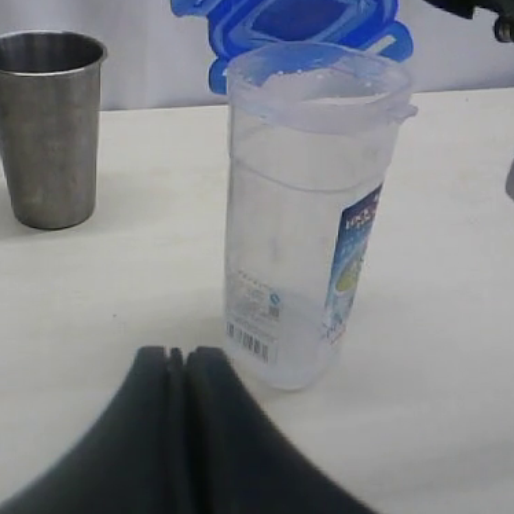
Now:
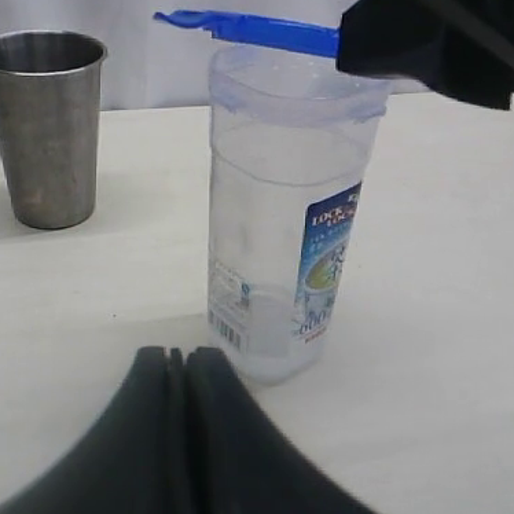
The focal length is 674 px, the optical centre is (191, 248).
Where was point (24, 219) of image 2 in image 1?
[24, 219]
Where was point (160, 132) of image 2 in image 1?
[160, 132]
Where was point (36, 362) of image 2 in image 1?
[37, 362]
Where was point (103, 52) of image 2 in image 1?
[103, 53]
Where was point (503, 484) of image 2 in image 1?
[506, 484]
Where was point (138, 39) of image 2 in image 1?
[138, 39]
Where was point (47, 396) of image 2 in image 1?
[48, 397]
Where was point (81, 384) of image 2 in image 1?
[82, 384]
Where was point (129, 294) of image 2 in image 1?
[130, 295]
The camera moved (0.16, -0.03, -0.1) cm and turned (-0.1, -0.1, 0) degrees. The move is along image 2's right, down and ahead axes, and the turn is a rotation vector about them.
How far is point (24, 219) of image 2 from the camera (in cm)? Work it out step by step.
In image 1: (24, 219)
Lens distortion: small
Corrected for the turn = (24, 219) rotated by (0.1, 0.1, 0) degrees = (25, 218)
Parallax in x = 25 - 24 = 1 px, too small to triangulate
Depth by eye ≈ 49.5 cm
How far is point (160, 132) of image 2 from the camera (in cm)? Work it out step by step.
In image 1: (160, 132)
Lens distortion: small
Corrected for the turn = (160, 132) rotated by (0.1, 0.1, 0) degrees = (161, 131)
Parallax in x = 161 - 160 = 1 px, too small to triangulate
Depth by eye ≈ 64.3 cm
